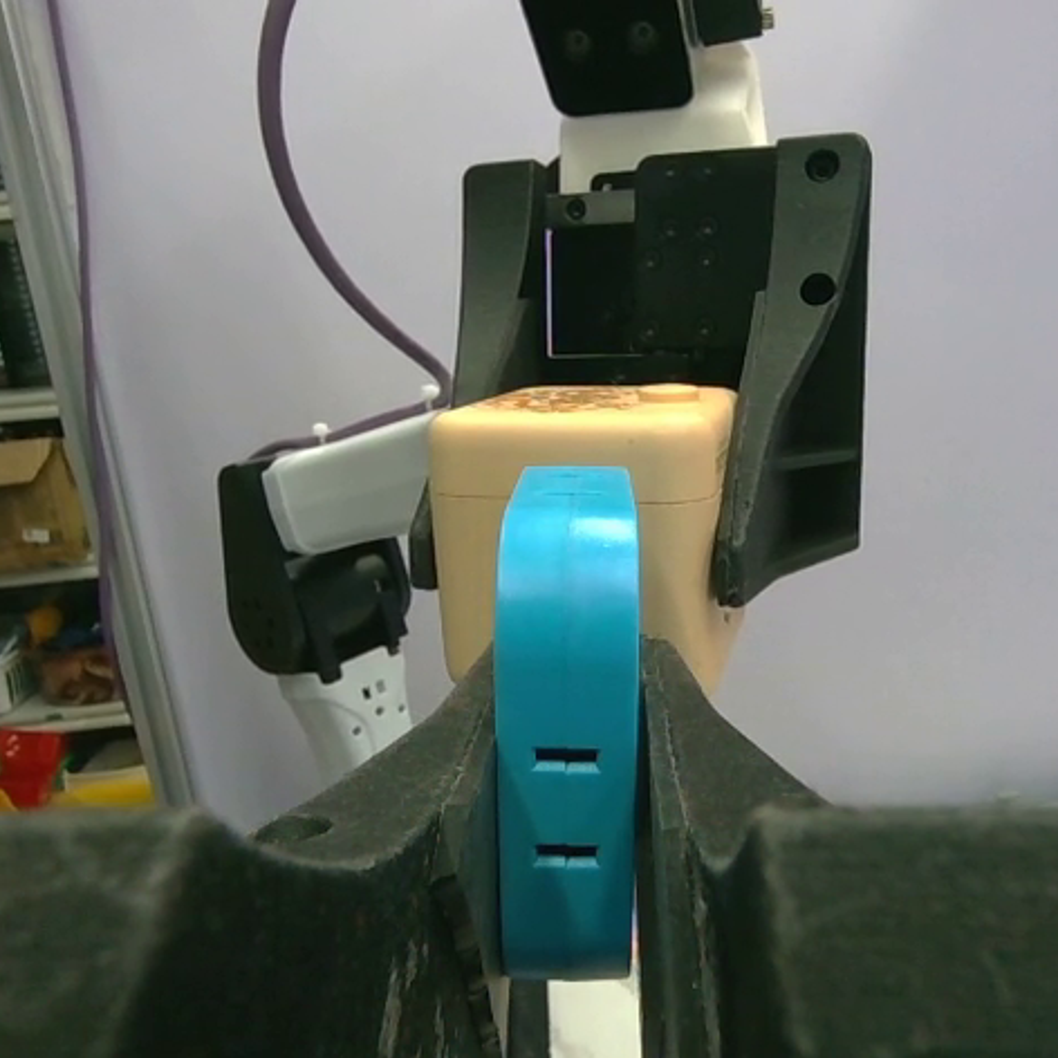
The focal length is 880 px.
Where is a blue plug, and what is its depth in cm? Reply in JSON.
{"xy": [568, 695], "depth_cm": 9.6}
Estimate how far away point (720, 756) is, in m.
0.09
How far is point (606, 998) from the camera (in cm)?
69.4
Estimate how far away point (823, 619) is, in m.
0.87
